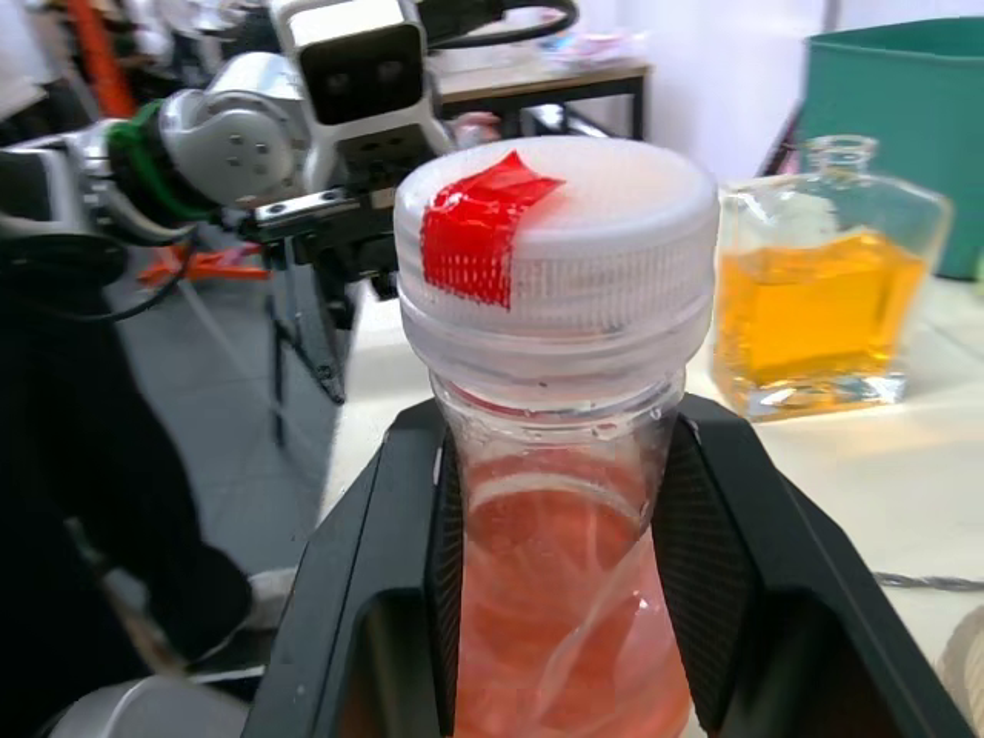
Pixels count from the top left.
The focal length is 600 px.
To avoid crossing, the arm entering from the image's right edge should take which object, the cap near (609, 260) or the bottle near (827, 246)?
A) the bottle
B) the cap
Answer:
A) the bottle
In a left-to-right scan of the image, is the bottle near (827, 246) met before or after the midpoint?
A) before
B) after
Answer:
B) after
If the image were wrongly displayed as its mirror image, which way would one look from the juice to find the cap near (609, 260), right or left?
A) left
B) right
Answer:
B) right
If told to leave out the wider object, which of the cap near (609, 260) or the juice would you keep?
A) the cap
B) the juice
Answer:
A) the cap
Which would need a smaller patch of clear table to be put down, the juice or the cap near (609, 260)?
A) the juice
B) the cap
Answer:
B) the cap
